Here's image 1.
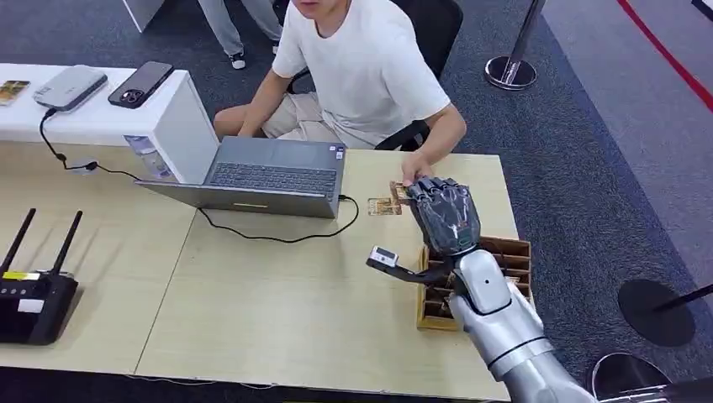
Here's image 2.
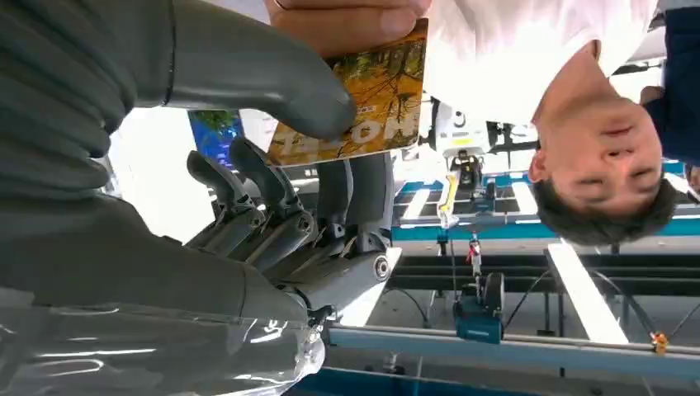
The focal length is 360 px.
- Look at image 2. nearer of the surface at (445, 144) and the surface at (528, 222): The surface at (445, 144)
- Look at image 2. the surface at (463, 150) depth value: 5 ft
